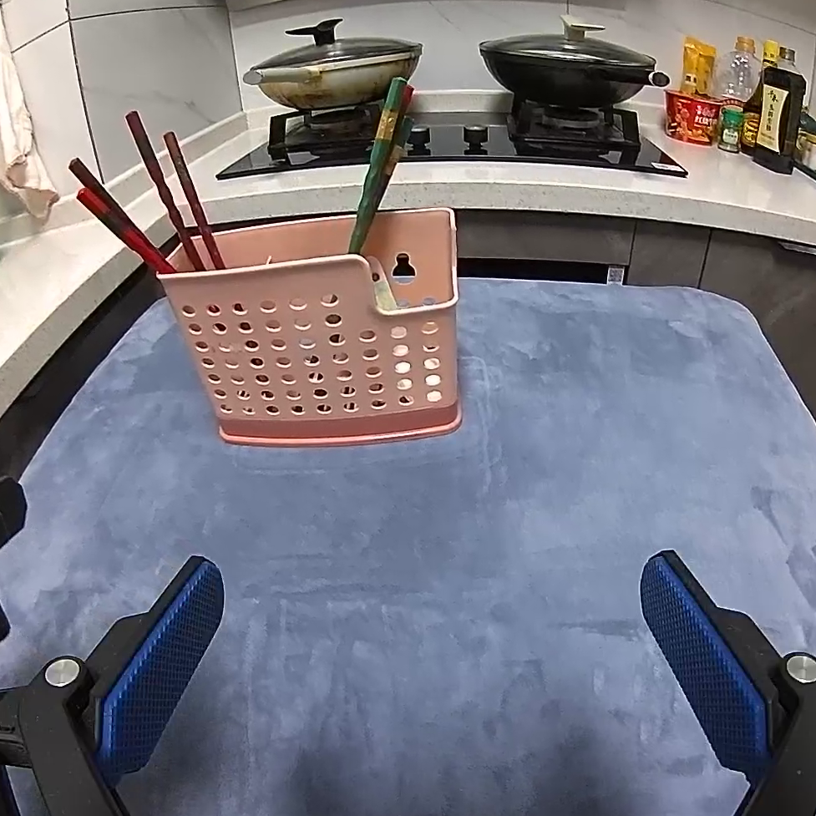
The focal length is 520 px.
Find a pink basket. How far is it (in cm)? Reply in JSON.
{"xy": [296, 356], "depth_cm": 31.7}
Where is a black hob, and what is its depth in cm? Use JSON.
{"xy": [529, 133], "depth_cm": 78.9}
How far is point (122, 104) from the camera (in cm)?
64.4
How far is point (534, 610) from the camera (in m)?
0.271
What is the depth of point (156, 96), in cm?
73.0
